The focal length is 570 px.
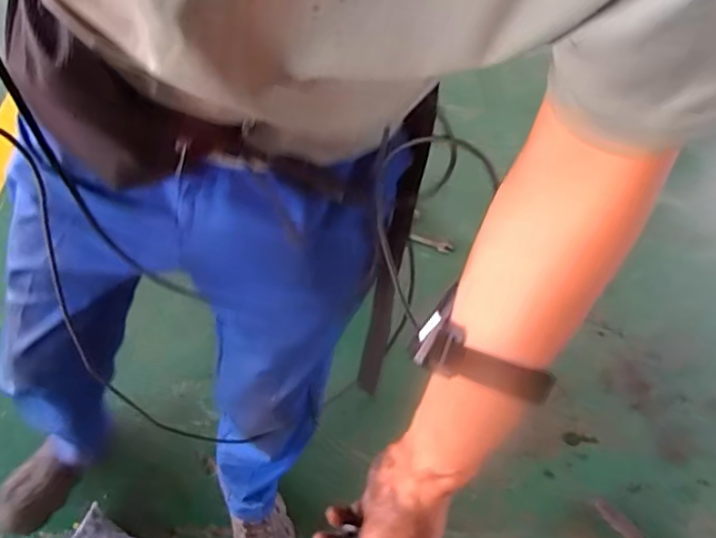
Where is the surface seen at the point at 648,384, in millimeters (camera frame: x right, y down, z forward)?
(641, 264, 1366)

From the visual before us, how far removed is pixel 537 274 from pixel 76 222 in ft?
1.45

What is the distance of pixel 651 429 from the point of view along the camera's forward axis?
132.1 cm

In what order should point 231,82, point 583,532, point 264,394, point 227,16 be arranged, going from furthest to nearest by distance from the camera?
point 583,532 → point 264,394 → point 231,82 → point 227,16

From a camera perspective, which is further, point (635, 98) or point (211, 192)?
point (211, 192)

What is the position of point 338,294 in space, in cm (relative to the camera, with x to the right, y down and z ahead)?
(-2.3, 2.6, 57.7)

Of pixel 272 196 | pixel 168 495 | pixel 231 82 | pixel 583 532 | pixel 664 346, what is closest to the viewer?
pixel 231 82

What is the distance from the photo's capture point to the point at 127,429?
1.05 metres

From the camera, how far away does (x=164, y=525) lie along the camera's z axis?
1.00m

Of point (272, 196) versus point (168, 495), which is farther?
point (168, 495)

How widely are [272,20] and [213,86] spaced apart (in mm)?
50

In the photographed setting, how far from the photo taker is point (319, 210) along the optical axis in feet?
1.73

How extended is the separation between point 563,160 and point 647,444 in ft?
3.83

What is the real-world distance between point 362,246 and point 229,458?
1.668ft

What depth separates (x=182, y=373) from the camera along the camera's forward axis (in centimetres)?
116.6

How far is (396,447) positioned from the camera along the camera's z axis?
40.9 centimetres

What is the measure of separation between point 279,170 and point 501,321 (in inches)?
8.93

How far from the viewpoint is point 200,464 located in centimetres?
105.8

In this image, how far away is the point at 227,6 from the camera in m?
0.27

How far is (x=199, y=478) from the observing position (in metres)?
1.05

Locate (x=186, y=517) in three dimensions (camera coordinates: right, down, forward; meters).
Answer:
(-0.327, 0.470, 1.011)

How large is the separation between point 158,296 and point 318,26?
966 mm

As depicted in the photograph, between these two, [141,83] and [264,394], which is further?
[264,394]
